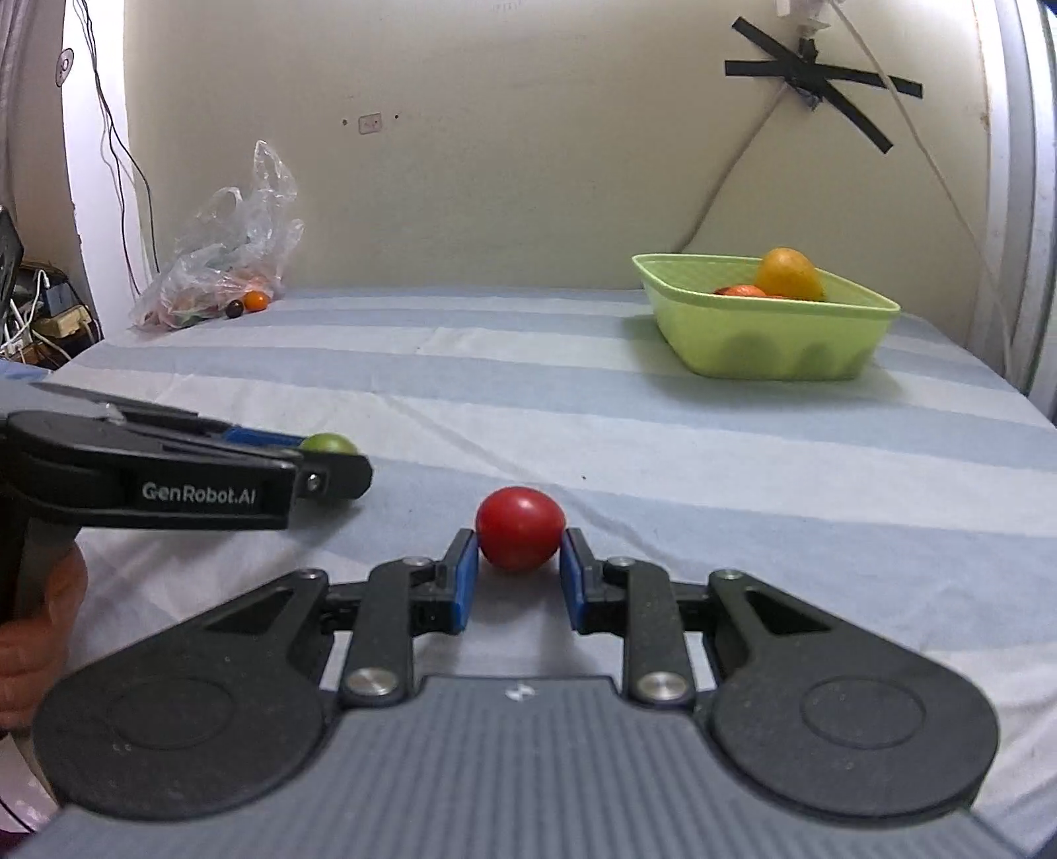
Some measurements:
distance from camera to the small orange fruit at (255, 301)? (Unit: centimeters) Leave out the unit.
54.9
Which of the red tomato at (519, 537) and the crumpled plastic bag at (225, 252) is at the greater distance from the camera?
crumpled plastic bag
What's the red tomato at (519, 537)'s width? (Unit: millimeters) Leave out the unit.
26
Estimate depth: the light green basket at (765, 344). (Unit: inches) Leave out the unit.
10.1
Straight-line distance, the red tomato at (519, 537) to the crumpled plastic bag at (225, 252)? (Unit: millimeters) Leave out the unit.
614
